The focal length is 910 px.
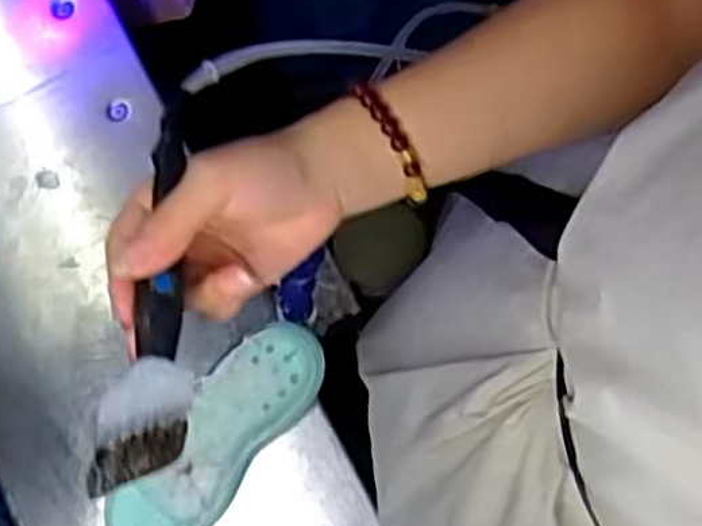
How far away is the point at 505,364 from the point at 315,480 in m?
0.245

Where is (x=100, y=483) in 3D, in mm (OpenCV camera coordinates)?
(-93, 82, 334)

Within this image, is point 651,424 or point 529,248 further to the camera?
point 529,248

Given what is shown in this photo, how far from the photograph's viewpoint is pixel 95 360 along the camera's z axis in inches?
26.95

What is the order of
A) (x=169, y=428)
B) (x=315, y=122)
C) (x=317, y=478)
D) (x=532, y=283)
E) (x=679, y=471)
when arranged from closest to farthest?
(x=679, y=471), (x=169, y=428), (x=315, y=122), (x=532, y=283), (x=317, y=478)

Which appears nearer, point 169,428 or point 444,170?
point 169,428

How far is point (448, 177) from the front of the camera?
0.434 m

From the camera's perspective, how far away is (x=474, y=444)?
0.476 meters

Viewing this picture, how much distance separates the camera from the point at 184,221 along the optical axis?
1.182 feet

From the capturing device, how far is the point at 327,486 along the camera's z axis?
663 millimetres

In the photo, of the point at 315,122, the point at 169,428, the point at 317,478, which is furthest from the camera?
the point at 317,478

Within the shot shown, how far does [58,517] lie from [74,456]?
0.045m

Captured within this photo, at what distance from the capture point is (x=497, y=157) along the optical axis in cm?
42.8

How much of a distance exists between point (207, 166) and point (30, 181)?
1.319ft

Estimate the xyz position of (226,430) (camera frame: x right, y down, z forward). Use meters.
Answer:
(-0.089, 0.120, 0.648)

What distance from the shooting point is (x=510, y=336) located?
0.477 metres

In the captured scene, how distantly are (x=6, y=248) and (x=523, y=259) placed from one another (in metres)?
0.421

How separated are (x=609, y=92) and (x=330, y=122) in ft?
0.419

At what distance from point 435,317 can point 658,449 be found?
0.278 m

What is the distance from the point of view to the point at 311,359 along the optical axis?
66.0cm

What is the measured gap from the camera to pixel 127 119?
737 mm

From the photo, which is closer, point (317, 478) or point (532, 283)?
point (532, 283)

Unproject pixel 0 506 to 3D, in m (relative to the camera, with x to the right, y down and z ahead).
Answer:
(-0.271, 0.189, 0.696)
